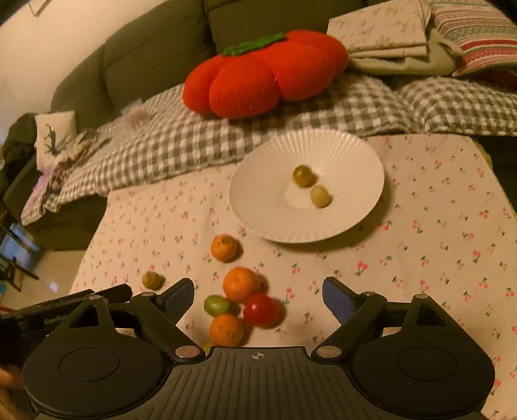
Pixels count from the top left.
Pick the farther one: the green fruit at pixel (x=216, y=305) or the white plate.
The white plate sits farther back.

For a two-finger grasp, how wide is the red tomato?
0.038 meters

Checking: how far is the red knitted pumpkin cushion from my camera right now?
Approximately 0.351 meters.

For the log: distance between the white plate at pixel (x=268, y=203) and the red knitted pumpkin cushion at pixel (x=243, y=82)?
Best guess: 0.210 meters.

